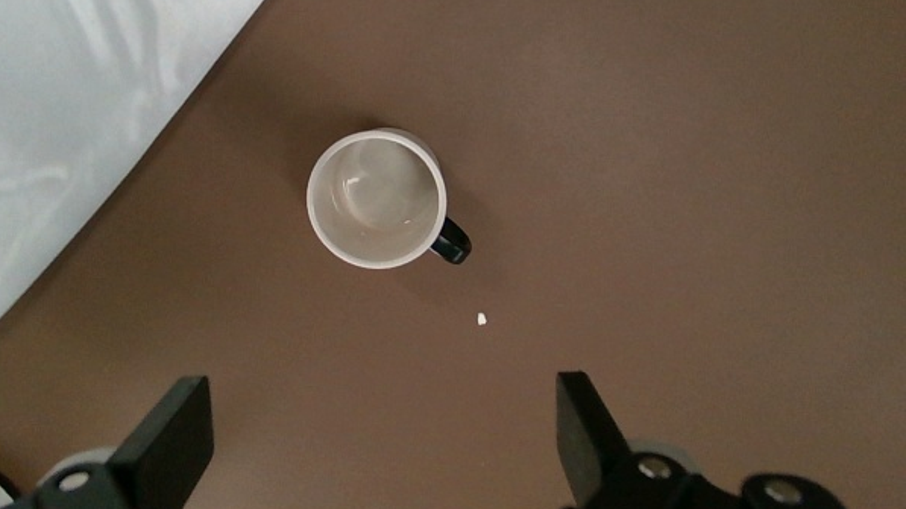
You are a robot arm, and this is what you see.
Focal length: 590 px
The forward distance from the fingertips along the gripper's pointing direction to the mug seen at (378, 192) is 13 inches.
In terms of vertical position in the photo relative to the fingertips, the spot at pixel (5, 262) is further up.
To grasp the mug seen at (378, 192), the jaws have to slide left.
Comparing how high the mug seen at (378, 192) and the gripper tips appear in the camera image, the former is higher.
